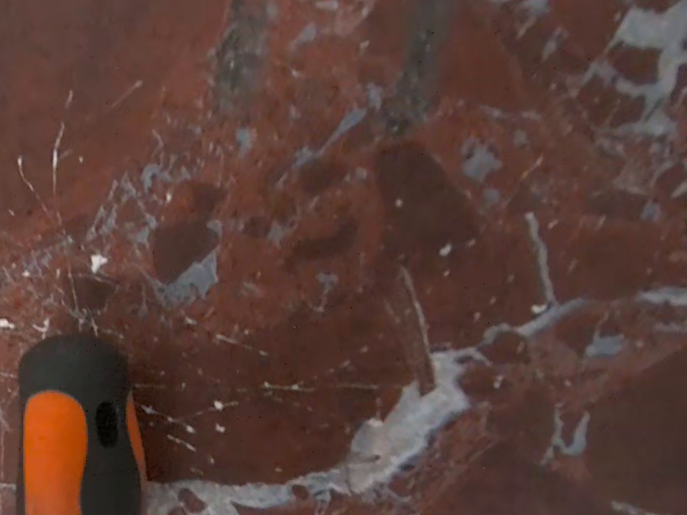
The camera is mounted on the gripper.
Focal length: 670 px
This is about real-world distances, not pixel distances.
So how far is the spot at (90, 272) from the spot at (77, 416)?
4.6 centimeters or so.
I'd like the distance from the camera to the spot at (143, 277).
17.0 centimeters.
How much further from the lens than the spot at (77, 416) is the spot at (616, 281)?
Around 4.5 centimeters deeper.
